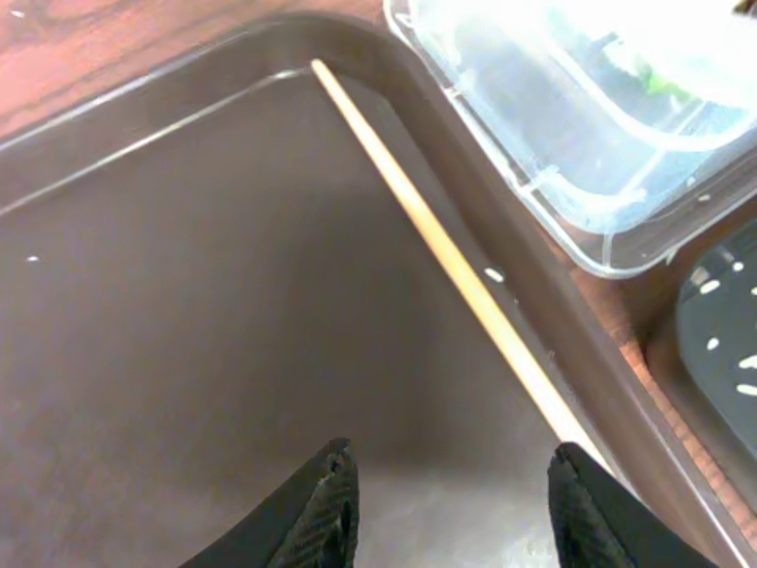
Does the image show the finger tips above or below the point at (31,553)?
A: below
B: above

B

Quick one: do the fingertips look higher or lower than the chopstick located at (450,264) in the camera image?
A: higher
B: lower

B

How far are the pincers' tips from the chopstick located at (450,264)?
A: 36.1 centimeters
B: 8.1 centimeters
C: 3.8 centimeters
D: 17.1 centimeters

B

